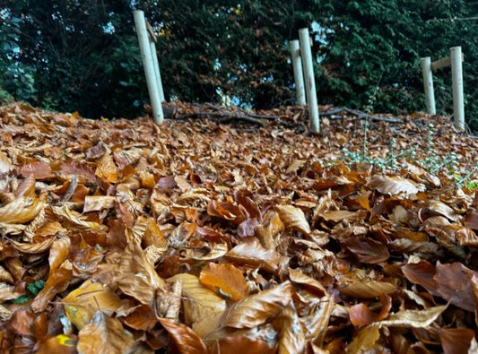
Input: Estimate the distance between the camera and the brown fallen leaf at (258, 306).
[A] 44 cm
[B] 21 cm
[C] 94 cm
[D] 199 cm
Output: [A]
